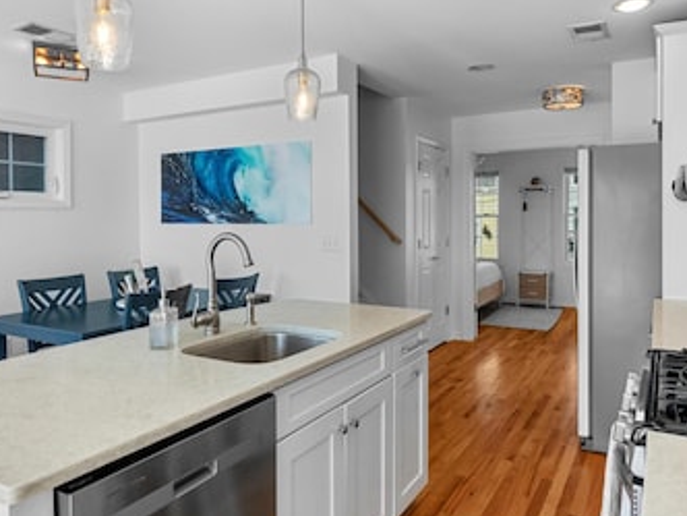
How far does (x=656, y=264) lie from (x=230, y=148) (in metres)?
3.04

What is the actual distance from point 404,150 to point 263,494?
3.89 meters

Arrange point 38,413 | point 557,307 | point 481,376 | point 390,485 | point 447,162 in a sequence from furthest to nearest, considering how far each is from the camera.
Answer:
point 557,307
point 447,162
point 481,376
point 390,485
point 38,413

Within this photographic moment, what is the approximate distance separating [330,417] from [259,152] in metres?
2.78

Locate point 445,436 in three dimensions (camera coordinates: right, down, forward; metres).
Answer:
(0.62, 1.06, 3.44)

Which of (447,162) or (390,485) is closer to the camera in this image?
(390,485)

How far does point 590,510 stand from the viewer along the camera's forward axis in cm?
258

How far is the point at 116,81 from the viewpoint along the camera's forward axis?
4.34 m

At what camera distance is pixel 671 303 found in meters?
2.75

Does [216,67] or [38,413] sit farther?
[216,67]

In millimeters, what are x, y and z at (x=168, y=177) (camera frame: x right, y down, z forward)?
(-1473, -694, 4730)

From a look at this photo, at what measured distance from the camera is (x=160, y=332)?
6.20ft

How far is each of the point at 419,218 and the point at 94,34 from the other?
13.0 feet

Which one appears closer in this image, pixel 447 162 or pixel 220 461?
pixel 220 461

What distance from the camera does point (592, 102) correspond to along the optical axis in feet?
16.3

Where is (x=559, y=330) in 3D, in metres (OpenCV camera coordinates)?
(2.53, 0.83, 6.60)

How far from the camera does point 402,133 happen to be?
16.4 ft

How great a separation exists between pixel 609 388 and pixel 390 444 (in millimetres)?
1616

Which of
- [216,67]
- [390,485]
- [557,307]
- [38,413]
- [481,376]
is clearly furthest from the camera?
[557,307]

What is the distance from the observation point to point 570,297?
8081mm

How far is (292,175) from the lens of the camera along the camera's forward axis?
4.05 meters

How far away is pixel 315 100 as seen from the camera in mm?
2442

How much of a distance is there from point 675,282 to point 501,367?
2.27m
